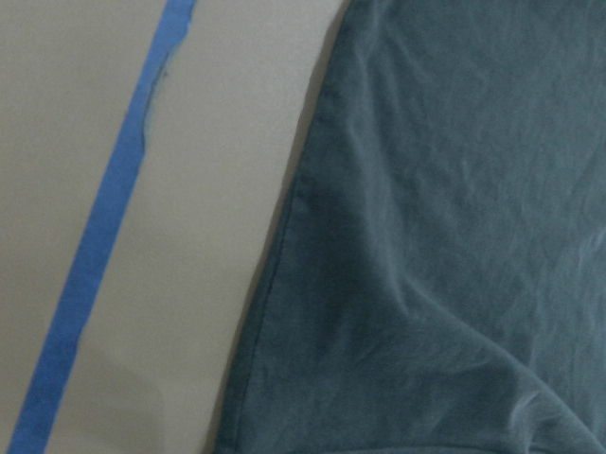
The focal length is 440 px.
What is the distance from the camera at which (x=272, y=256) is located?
0.171 metres

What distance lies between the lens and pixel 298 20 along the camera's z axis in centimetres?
18.0

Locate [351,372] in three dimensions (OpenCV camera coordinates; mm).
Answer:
(20, 60, 185)

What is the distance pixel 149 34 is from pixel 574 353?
0.270m

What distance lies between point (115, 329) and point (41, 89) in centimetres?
7.9

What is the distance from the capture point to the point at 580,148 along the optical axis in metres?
0.263

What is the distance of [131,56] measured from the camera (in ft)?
0.488

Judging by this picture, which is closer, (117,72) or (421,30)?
(117,72)

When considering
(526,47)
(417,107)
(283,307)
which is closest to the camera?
(283,307)

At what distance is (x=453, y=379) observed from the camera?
20.5 cm

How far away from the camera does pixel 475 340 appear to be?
202 mm

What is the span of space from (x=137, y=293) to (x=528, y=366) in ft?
0.664

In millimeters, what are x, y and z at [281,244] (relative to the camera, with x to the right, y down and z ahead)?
(-9, 6, 173)

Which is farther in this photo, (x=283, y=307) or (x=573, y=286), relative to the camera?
(x=573, y=286)

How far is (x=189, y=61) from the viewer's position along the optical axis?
0.158 meters

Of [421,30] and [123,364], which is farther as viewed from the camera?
[421,30]

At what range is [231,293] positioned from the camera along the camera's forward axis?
163 mm

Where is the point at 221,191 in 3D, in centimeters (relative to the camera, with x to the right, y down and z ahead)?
(-3.0, -1.4, 16.2)

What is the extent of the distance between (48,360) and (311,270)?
94mm

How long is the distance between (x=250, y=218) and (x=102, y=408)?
80mm

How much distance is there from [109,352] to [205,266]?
0.042 metres

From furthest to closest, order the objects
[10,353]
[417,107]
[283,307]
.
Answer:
1. [417,107]
2. [283,307]
3. [10,353]

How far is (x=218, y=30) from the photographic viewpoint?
0.163m
